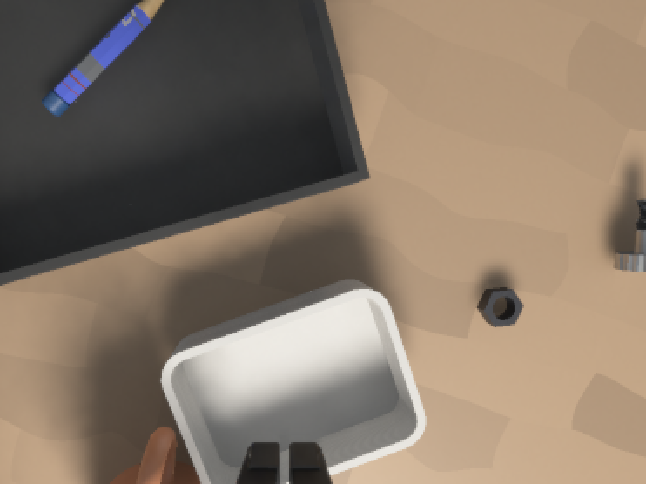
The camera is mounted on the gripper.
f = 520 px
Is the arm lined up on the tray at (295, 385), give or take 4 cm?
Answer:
yes
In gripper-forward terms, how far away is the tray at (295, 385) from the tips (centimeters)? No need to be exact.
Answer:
Looks like 12 cm.
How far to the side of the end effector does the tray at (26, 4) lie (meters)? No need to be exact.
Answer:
Something like 0.12 m left.
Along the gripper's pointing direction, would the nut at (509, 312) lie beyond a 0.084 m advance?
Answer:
yes
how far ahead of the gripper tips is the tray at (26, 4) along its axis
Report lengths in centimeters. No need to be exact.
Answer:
The tray at (26, 4): 12 cm.
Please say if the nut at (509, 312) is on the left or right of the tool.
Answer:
Going by the photo, right.
